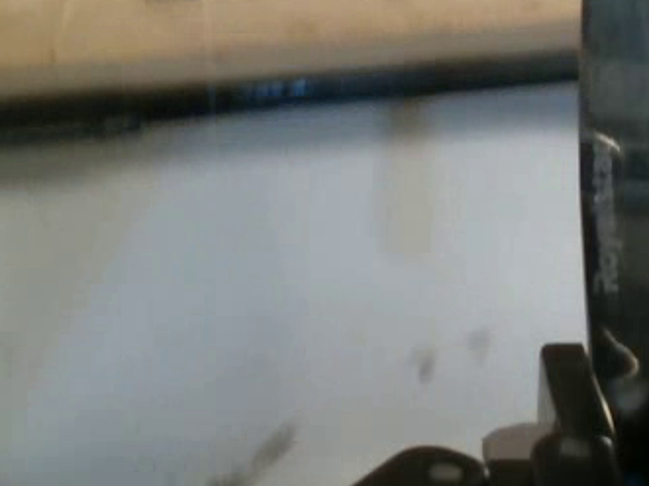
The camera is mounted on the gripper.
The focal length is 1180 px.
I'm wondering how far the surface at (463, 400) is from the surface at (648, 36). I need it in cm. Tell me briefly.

About 26.9 cm, straight-line.

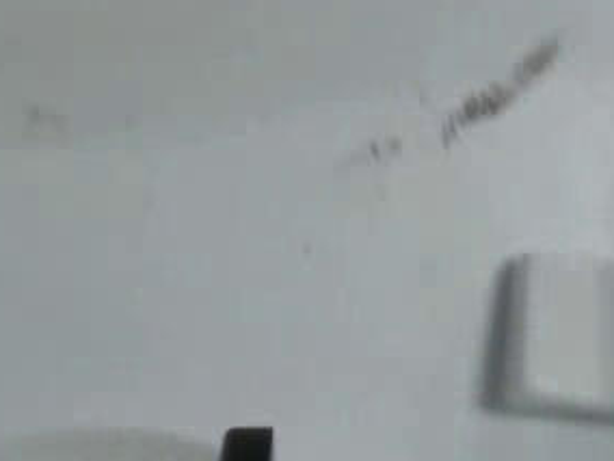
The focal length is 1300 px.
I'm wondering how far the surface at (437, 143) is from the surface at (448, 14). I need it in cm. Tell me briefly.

About 3.9 cm, straight-line.

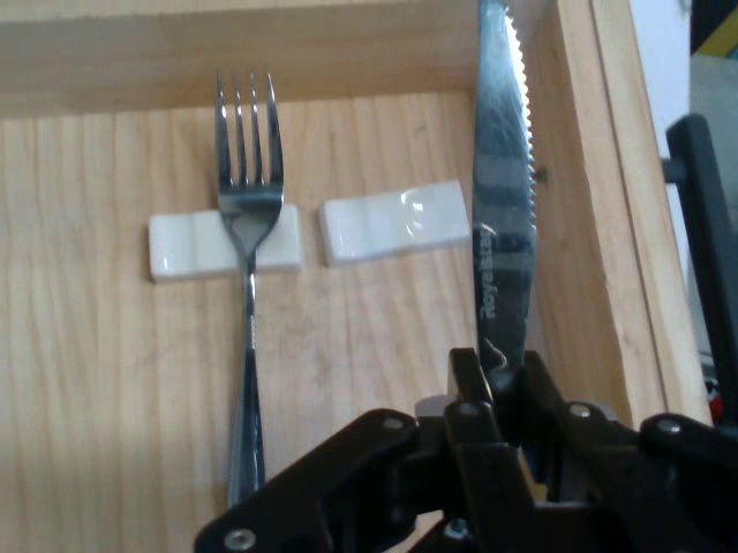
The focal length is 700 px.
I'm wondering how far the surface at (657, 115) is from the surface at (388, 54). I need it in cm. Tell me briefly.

About 18.4 cm, straight-line.

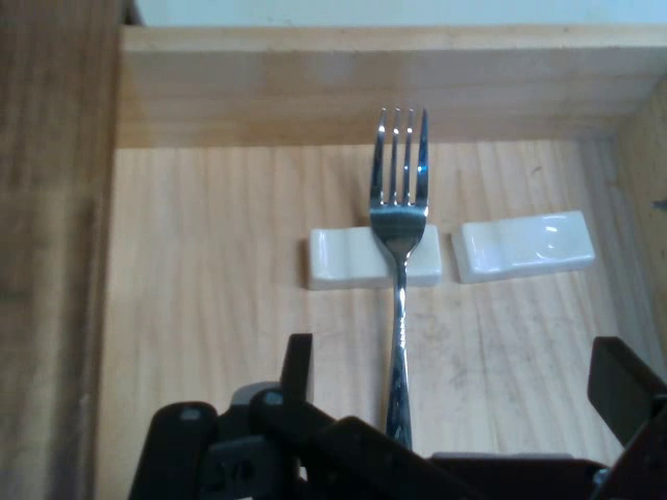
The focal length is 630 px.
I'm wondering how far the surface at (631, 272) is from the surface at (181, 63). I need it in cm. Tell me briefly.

About 27.8 cm, straight-line.

